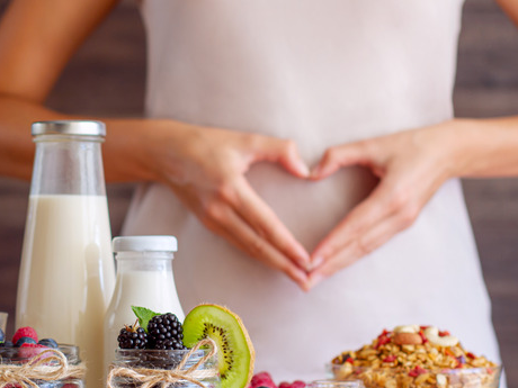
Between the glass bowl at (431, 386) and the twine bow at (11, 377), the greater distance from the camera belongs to the glass bowl.
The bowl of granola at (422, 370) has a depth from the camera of 114.6 cm.
